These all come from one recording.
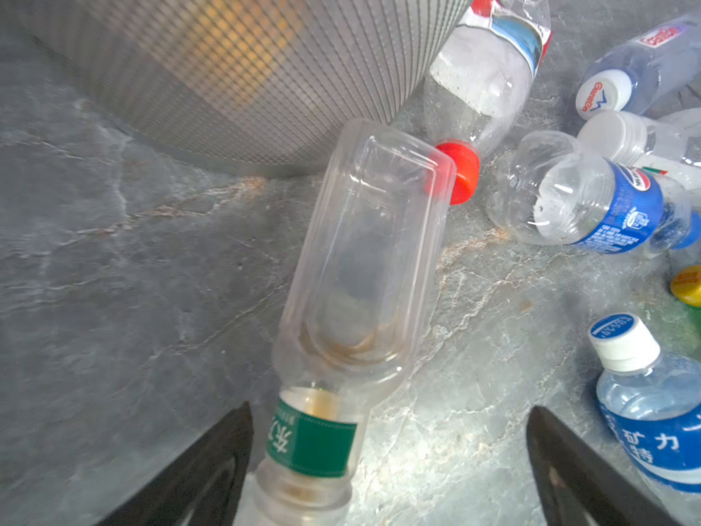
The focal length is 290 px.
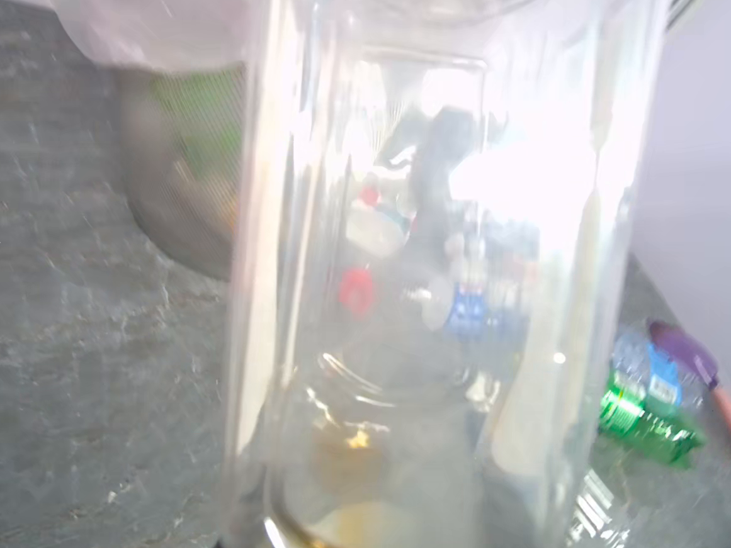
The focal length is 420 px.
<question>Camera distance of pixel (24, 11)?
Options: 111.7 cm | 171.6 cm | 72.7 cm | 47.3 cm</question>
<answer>47.3 cm</answer>
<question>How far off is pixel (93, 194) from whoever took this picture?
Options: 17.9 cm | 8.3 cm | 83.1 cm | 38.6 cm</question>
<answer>38.6 cm</answer>
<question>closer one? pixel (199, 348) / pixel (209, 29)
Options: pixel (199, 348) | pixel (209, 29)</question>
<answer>pixel (209, 29)</answer>
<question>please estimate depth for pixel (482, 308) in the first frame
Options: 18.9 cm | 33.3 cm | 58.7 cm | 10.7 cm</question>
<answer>18.9 cm</answer>
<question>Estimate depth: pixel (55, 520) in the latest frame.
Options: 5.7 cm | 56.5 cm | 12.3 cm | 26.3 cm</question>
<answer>26.3 cm</answer>
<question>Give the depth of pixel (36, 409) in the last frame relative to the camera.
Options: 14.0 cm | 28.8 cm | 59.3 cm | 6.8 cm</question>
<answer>28.8 cm</answer>
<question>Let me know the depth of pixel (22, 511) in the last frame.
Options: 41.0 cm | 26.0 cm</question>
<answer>26.0 cm</answer>
